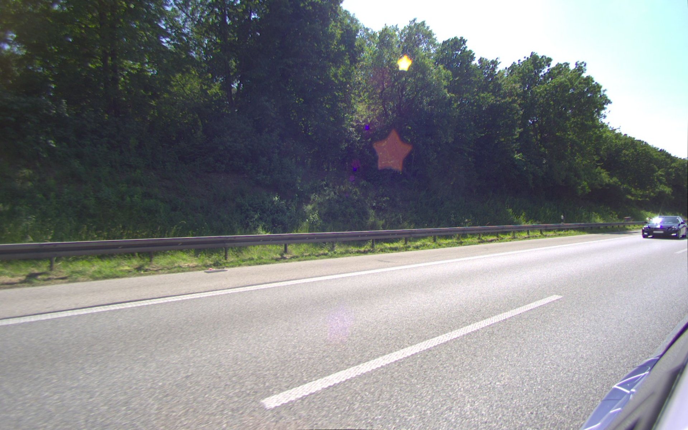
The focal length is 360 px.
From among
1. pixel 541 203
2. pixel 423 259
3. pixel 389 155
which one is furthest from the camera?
pixel 541 203

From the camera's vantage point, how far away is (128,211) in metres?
12.7

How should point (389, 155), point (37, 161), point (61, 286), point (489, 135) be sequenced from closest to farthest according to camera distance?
point (61, 286), point (37, 161), point (389, 155), point (489, 135)

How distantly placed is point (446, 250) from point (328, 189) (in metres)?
8.53

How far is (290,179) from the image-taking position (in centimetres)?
1948

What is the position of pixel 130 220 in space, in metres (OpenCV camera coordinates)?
(-7.19, 0.33, 12.23)

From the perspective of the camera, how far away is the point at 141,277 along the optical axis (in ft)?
26.1

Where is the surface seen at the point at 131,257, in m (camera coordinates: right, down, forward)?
(-6.39, 1.38, 10.92)

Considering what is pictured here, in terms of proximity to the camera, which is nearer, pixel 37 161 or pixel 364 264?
pixel 364 264

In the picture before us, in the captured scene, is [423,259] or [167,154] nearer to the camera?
[423,259]

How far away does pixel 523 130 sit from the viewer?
1580 inches

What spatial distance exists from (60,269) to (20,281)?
0.80m

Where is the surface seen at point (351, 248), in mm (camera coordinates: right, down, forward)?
(445, 1349, 13348)

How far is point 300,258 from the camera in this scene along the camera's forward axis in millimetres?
11080

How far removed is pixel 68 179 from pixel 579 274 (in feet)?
54.5

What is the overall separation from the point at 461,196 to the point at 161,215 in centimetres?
2156

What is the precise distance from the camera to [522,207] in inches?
1279

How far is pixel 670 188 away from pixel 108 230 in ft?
328

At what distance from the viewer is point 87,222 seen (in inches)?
458

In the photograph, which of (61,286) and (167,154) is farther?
(167,154)

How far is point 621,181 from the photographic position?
51.4 m

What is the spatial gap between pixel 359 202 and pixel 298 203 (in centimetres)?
390

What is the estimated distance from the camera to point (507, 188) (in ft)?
114
